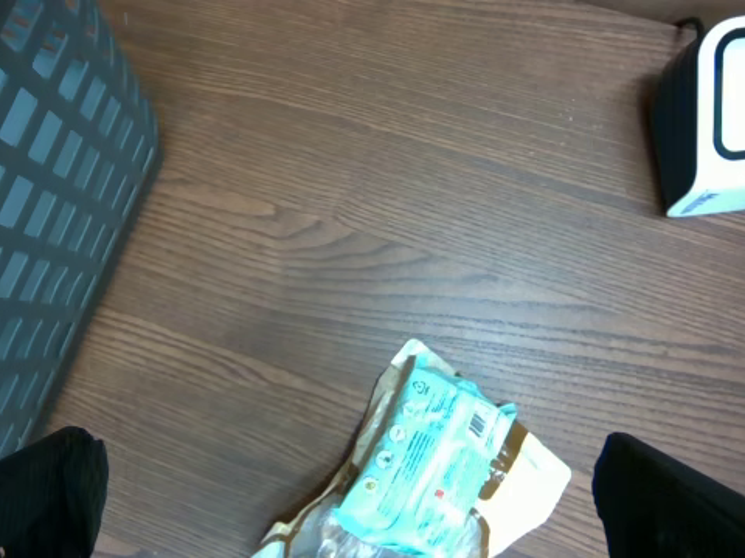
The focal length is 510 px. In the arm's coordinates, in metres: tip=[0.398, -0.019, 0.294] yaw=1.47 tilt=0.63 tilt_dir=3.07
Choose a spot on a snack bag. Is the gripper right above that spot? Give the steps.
Snack bag: at (450, 481)
Going straight down, the gripper lands at: (345, 391)
Gap right in the picture ≈ 0.071 m
Gap up in the picture ≈ -0.055 m
Picture right, in the arm's axes = (cos(yaw), sin(yaw)) = (cos(1.47), sin(1.47)) = (0.101, 0.995)
Picture up, in the arm's axes = (-sin(yaw), cos(yaw)) = (-0.995, 0.101)
Move = gap right × picture right + gap up × picture up = 0.071 × (0.101, 0.995) + (-0.055) × (-0.995, 0.101) = (0.062, 0.065) m
New position = tip + move = (0.398, -0.019) + (0.062, 0.065) = (0.460, 0.046) m
Length of the move = √(0.062² + 0.065²) = 0.090 m
Lined up (within 0.02 m)? 0.090 ≥ 0.02, so no
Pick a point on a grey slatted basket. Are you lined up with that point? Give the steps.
Grey slatted basket: at (2, 154)
Going straight down, the gripper lands at: (345, 391)
Gap right in the picture ≈ -0.159 m
Gap up in the picture ≈ 0.114 m
Picture right, in the arm's axes = (cos(yaw), sin(yaw)) = (cos(1.47), sin(1.47)) = (0.101, 0.995)
Picture up, in the arm's axes = (-sin(yaw), cos(yaw)) = (-0.995, 0.101)
Move = gap right × picture right + gap up × picture up = -0.159 × (0.101, 0.995) + 0.114 × (-0.995, 0.101) = (-0.129, -0.147) m
New position = tip + move = (0.398, -0.019) + (-0.129, -0.147) = (0.269, -0.166) m
Length of the move = √((-0.129)² + (-0.147)²) = 0.196 m
Lined up (within 0.02 m)? 0.196 ≥ 0.02, so no
